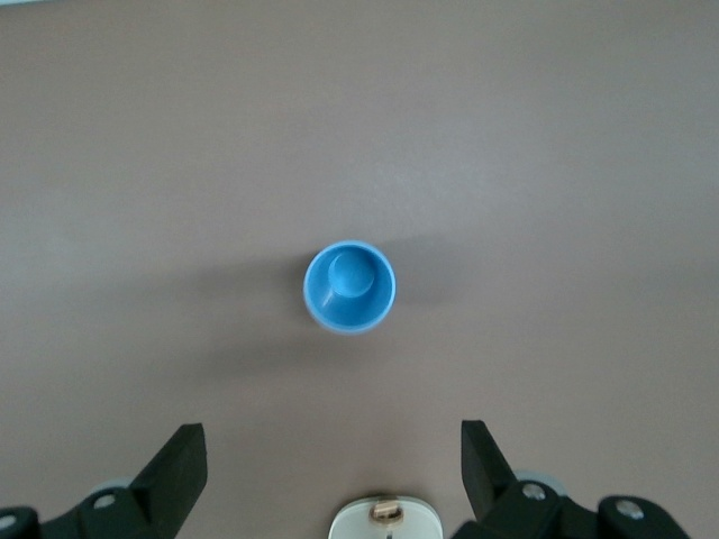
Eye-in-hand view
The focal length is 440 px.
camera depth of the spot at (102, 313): 502 millimetres.
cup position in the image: (349, 286)
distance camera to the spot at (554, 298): 502 millimetres.
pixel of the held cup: Not in frame.
